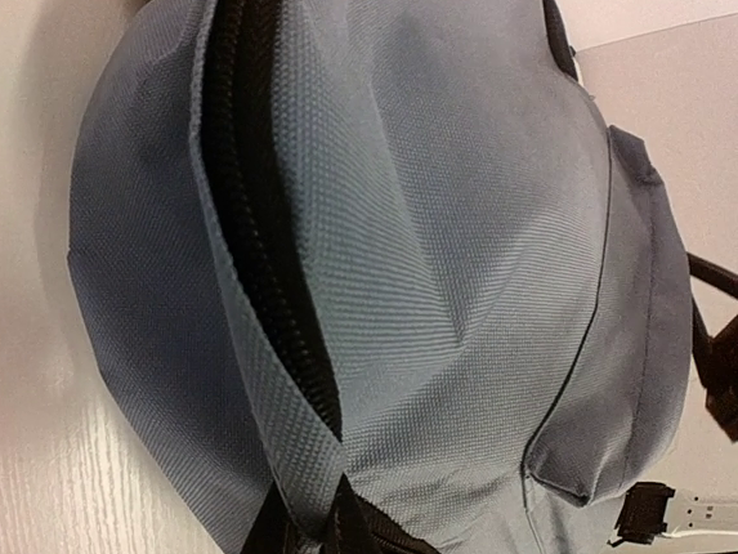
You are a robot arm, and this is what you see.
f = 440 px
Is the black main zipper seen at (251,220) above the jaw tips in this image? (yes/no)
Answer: yes
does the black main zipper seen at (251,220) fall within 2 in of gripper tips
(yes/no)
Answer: no
